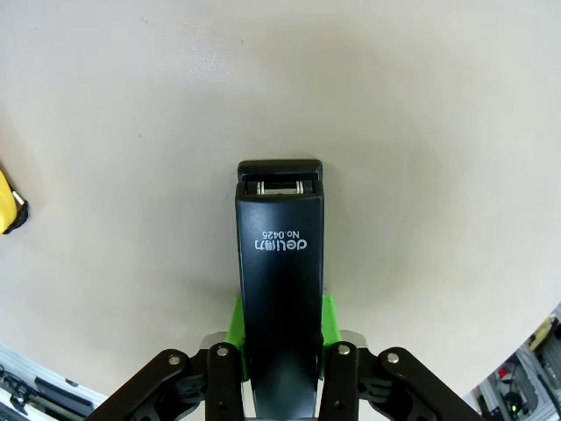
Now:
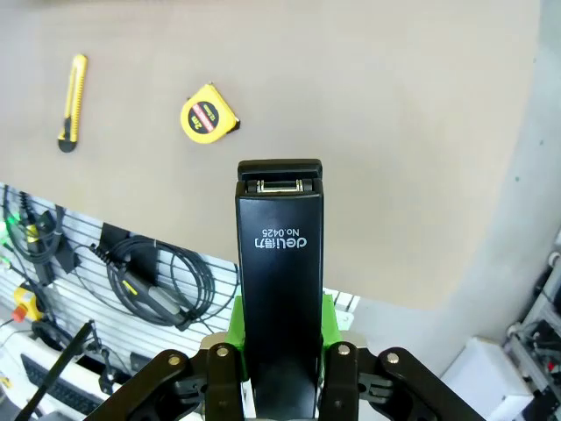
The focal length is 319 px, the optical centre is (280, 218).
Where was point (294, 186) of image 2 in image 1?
moved
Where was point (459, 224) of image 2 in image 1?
[453, 380]
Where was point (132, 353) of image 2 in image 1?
[37, 378]
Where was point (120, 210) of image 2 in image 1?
out of view
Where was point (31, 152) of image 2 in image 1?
out of view
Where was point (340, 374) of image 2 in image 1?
on the gripper
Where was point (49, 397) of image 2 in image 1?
out of view
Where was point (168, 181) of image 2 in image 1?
out of view
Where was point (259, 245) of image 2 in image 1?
moved
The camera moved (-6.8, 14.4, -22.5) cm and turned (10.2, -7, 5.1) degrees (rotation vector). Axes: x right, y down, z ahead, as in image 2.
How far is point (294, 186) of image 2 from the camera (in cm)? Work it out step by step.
Same point in image 1: it moved, so can't triangulate
Depth by eye ≈ 9.9 cm
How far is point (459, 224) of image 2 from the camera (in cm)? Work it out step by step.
Same point in image 1: (453, 380)
Lens distortion: too large to triangulate
Depth by eye ≈ 39.2 cm
